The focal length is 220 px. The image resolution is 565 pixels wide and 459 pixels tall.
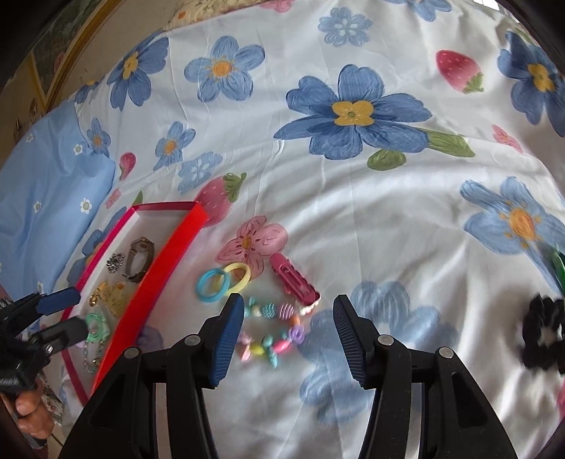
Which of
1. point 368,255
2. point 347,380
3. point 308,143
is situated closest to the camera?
point 347,380

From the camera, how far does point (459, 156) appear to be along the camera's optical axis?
8.32 inches

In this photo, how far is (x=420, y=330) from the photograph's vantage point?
0.390 ft

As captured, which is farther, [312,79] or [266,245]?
[312,79]

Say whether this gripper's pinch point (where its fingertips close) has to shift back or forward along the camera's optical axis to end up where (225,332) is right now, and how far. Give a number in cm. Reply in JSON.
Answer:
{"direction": "back", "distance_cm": 4.5}

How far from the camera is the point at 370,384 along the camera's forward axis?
6.3 cm

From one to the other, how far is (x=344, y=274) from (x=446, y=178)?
6.75 inches

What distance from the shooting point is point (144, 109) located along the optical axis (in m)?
0.405

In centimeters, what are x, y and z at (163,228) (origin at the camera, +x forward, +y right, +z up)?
(28.0, -17.9, 2.0)

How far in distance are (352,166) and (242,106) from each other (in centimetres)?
29.7

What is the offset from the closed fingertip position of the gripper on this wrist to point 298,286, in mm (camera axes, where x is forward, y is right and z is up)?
(38, 9, 2)

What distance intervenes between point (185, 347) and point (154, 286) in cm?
15.8

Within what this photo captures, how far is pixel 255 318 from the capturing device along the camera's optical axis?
0.166m

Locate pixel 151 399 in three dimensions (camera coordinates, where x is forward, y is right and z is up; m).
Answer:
(0.053, -0.050, -0.059)

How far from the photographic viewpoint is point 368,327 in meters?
0.085

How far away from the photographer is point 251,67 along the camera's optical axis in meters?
0.338

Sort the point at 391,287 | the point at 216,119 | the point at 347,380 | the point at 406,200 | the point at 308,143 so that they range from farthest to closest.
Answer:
the point at 216,119
the point at 308,143
the point at 406,200
the point at 391,287
the point at 347,380

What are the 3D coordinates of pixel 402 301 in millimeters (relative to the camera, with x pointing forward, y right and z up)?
(136, 82, -42)

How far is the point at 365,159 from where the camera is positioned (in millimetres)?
253

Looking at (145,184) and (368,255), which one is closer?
(368,255)

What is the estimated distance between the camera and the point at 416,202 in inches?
7.34

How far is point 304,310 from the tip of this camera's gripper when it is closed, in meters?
0.032

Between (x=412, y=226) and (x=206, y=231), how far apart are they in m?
0.239

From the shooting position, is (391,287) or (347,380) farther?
(391,287)

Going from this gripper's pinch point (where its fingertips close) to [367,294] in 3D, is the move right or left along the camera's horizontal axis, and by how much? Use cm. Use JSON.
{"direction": "right", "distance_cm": 5.8}

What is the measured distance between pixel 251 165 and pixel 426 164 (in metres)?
0.253

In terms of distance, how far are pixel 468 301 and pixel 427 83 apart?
42.0 cm
